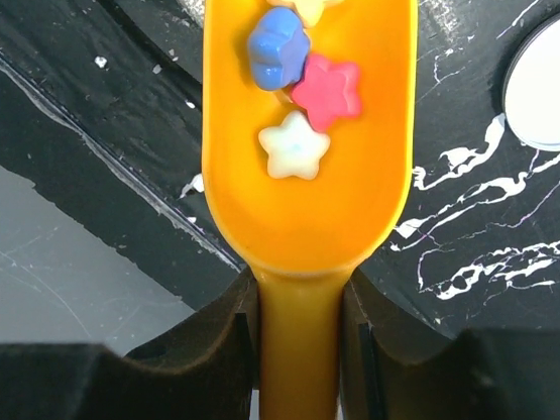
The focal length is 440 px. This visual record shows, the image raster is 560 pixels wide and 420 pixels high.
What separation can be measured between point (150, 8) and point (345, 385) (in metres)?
0.21

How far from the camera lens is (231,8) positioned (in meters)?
0.13

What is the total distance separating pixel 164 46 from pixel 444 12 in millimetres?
155

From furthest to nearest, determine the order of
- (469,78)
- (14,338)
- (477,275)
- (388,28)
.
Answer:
(14,338), (477,275), (469,78), (388,28)

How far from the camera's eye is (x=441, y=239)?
32.0 centimetres

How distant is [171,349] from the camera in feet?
0.25

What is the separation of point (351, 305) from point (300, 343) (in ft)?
0.07

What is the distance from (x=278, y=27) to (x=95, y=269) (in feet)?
0.85

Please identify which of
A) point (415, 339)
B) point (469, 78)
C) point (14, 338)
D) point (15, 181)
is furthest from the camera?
point (14, 338)

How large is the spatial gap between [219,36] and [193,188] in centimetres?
17.6

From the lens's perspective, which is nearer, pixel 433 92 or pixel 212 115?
pixel 212 115

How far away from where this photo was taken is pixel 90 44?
0.24 meters

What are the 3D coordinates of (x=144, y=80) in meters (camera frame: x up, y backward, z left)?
(0.074, -0.254, 0.076)

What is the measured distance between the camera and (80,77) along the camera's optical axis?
25.3 centimetres

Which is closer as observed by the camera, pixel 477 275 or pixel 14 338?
pixel 477 275

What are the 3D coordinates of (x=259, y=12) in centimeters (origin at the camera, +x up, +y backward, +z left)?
(6.0, -13.3, 0.6)

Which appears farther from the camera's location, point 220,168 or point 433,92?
point 433,92

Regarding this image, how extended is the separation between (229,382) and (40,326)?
341mm

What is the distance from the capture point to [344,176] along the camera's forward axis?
132mm

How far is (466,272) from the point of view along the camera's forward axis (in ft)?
1.11

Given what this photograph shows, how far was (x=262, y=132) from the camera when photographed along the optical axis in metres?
0.14

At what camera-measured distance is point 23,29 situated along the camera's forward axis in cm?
23.8

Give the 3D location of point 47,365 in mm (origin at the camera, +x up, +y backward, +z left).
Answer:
(-12, -34, 17)
